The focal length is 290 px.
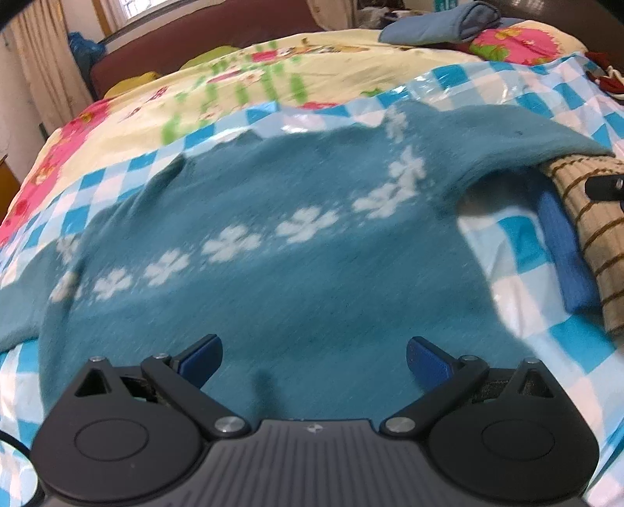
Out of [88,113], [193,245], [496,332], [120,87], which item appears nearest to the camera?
[496,332]

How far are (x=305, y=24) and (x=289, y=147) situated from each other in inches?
68.32

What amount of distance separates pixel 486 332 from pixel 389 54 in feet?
1.603

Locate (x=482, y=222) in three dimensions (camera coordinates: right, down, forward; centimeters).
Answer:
(15.5, -4.6, 23.3)

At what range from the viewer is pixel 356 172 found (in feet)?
0.937

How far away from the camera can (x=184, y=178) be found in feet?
1.096

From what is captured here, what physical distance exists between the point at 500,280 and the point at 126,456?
9.96 inches

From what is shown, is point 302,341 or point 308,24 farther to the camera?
point 308,24

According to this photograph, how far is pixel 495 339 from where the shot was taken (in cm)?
15.5

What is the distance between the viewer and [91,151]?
484 millimetres

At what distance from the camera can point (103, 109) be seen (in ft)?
2.515

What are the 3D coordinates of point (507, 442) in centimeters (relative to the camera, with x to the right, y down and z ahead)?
(4.3, 3.8, 4.6)

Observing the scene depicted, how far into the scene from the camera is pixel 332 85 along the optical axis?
429mm

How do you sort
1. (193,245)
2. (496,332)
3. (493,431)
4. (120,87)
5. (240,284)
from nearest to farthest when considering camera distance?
(493,431)
(496,332)
(240,284)
(193,245)
(120,87)

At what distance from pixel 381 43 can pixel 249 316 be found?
2.920 feet

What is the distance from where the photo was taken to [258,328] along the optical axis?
0.203 meters

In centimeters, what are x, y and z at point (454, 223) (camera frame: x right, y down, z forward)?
(12.2, -4.3, 22.9)

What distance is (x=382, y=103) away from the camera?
0.405 meters

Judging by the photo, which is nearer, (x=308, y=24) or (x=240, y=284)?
(x=240, y=284)

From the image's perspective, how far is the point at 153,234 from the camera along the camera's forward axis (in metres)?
0.292

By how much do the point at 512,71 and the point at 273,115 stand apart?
0.420 m

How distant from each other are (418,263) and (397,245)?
2.2 cm
